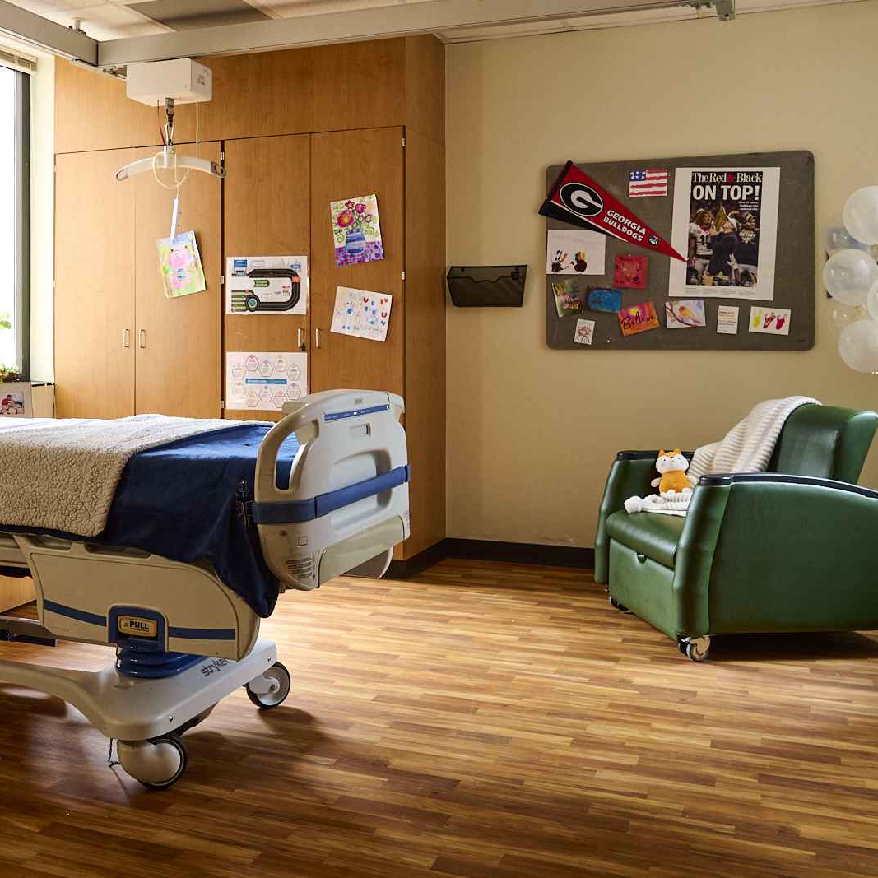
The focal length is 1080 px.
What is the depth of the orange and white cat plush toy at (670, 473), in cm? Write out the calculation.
Edges: (672, 449), (672, 495)
Actual span ≈ 19.2 cm
Apparent span = 495 − 449 = 46 px
Distance = focal length × actual span / apparent span = 1080 × 19.2 / 46 = 450.8 cm
